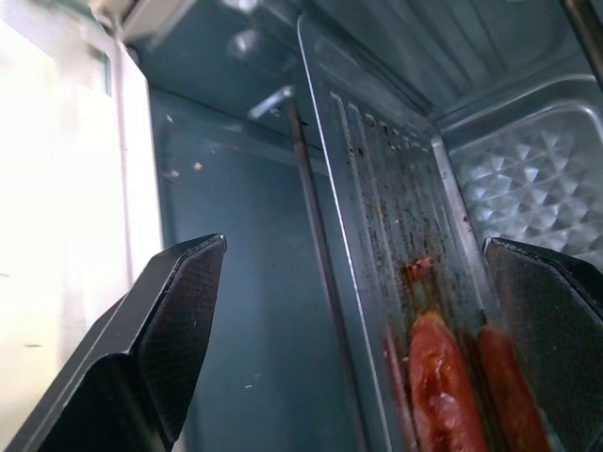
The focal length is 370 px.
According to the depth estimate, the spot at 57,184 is 15.5 cm from the camera.
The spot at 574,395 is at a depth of 6.7 cm.
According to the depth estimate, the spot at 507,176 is 26.5 cm from the camera.
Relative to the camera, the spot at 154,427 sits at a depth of 6.6 cm.
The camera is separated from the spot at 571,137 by 23.7 cm.
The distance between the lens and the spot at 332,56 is 17.6 cm.
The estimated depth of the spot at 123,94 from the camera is 15.8 cm.
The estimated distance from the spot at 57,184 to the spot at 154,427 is 12.9 cm.
